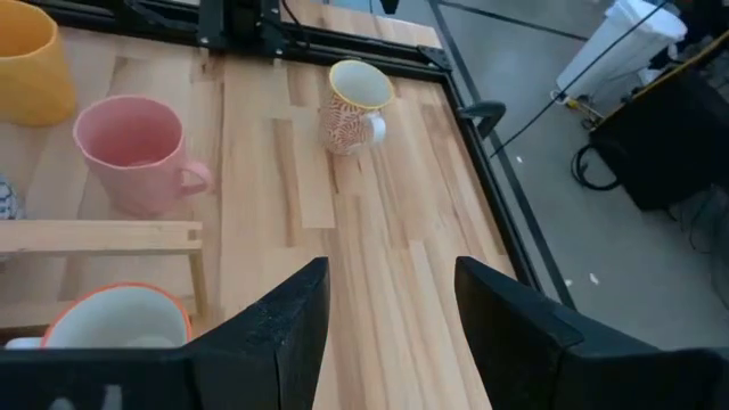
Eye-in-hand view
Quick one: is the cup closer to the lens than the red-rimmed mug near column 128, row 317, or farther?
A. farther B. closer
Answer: A
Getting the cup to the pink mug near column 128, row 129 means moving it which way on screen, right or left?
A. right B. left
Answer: B
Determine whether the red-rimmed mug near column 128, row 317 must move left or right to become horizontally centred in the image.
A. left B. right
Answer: B
